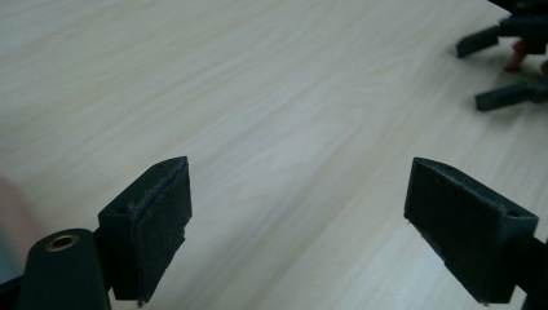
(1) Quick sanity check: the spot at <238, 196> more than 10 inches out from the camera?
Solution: no
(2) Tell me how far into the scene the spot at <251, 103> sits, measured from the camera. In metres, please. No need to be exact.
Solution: 0.26 metres
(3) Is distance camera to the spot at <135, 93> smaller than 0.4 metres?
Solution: yes
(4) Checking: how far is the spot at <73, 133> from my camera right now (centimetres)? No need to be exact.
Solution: 22 centimetres
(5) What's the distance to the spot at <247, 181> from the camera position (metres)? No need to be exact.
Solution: 0.22 metres
